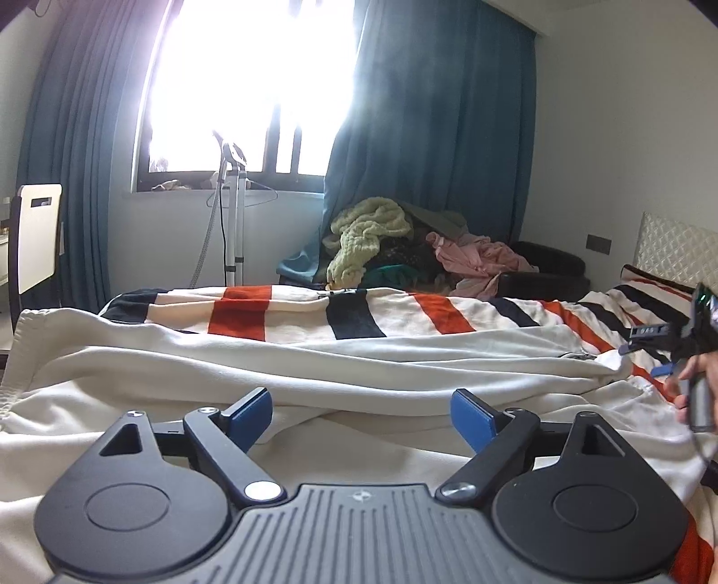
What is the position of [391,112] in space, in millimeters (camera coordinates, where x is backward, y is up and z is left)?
(-1628, 1114, -149)

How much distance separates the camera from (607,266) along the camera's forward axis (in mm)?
1553

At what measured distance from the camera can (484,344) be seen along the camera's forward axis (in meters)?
0.576

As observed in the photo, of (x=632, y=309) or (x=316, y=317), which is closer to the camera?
(x=316, y=317)

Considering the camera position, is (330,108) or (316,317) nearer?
(316,317)

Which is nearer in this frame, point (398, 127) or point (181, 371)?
point (181, 371)

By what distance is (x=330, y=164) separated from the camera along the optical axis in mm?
1627

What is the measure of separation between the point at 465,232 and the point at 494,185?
0.605m

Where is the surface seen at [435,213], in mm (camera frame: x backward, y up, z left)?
(-1744, 536, -382)

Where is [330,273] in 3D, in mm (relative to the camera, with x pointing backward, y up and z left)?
(-1498, 175, 156)

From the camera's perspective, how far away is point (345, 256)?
1.441 meters

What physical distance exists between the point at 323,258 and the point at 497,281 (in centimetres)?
84.9

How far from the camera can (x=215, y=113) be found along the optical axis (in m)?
1.534

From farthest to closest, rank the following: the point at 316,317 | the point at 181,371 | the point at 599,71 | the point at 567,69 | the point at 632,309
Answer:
the point at 567,69
the point at 599,71
the point at 632,309
the point at 316,317
the point at 181,371

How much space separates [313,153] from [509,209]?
4.474ft

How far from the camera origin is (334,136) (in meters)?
1.591

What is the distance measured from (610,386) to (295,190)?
1759 mm

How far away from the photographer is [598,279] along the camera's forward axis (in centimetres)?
162.1

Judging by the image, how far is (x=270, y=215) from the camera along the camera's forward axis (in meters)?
1.674

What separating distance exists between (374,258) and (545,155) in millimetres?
1553

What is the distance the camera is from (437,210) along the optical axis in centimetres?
193.0

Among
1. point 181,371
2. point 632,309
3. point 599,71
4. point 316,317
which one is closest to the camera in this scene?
point 181,371

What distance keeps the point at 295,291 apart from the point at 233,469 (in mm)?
625
